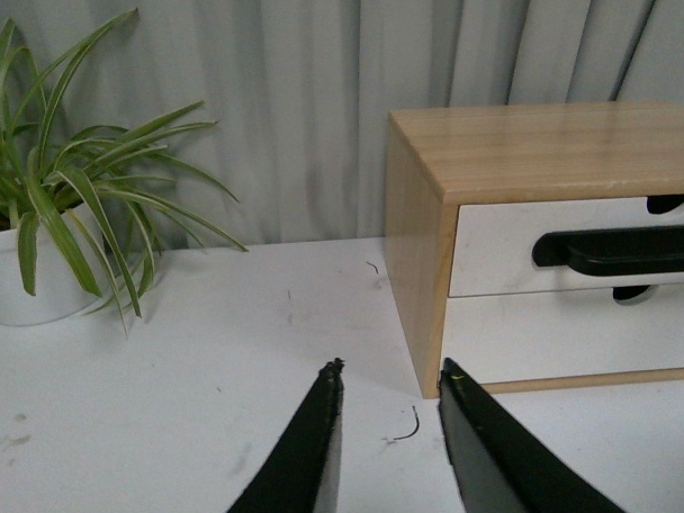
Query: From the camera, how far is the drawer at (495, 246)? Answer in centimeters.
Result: That's 33.3 centimeters.
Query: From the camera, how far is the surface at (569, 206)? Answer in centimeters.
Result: That's 32.2 centimeters.
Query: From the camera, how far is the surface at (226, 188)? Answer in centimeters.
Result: That's 61.8 centimeters.
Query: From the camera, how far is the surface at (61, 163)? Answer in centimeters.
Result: That's 51.2 centimeters.
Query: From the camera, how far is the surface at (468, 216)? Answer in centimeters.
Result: That's 31.9 centimeters.
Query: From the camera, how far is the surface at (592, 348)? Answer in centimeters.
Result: That's 39.4 centimeters.
